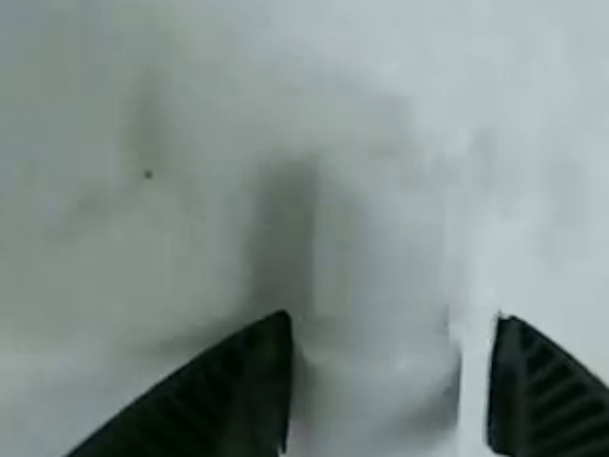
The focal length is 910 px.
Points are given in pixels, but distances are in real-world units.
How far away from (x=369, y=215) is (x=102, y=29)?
4.6 cm

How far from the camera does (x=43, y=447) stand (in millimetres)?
146

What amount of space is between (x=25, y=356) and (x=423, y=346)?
0.061 m

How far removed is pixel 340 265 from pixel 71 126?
0.144ft

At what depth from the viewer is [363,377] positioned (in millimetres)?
127

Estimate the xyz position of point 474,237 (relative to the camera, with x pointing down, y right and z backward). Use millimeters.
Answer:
(2, 28, -149)

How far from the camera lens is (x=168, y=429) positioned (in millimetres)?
110

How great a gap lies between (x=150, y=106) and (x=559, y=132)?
6.5 cm

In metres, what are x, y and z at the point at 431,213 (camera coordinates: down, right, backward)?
(-0.002, 0.017, -0.124)

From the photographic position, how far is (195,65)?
133mm

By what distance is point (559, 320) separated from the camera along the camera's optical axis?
15.6 centimetres

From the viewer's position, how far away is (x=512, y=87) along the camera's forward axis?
142mm

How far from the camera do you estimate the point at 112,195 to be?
0.137 m

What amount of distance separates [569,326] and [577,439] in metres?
0.057

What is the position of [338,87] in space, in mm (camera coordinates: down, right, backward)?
(-21, 5, -138)

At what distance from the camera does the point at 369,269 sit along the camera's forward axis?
0.123m

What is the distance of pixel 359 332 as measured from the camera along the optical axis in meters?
0.126

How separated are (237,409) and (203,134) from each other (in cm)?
4.3
